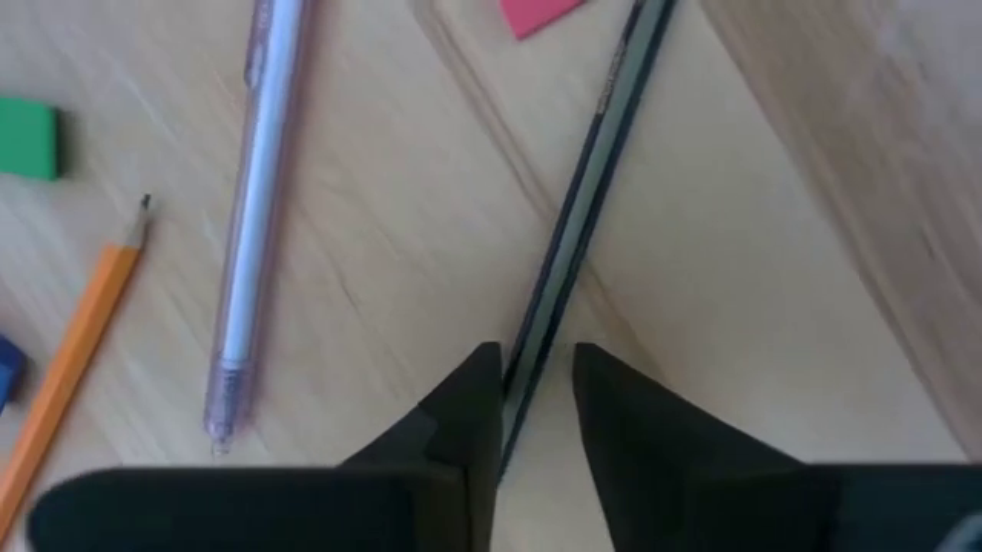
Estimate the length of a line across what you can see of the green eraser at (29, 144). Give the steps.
Physical span ≈ 1.8 cm
Endpoints: (29, 100), (29, 177)
Span in pixels = 177 − 100 = 77 px
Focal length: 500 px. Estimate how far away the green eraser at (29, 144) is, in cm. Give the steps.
Distance = focal length × physical span / span in pixels = 500 × 1.8 / 77 = 11.7 cm
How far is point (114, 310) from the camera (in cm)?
12.7
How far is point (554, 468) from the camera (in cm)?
10.8
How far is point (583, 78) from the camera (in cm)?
9.3
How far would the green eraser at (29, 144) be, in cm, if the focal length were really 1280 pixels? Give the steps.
Distance = focal length × physical span / span in pixels = 1280 × 1.8 / 77 = 29.9 cm
